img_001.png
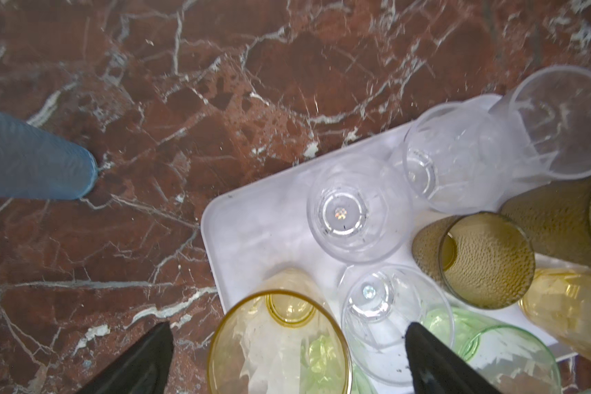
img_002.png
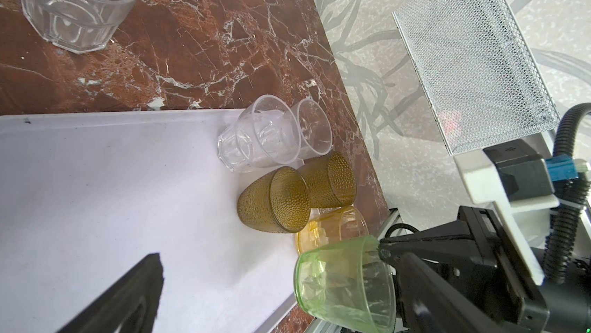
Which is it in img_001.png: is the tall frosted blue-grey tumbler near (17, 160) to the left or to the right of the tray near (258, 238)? left
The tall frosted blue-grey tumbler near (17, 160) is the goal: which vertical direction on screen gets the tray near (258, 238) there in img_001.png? up
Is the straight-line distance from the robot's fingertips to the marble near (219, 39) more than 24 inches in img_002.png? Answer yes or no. No.
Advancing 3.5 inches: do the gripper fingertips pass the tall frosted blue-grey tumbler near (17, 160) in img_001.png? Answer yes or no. No.
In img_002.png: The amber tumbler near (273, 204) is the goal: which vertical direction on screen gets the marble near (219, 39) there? down
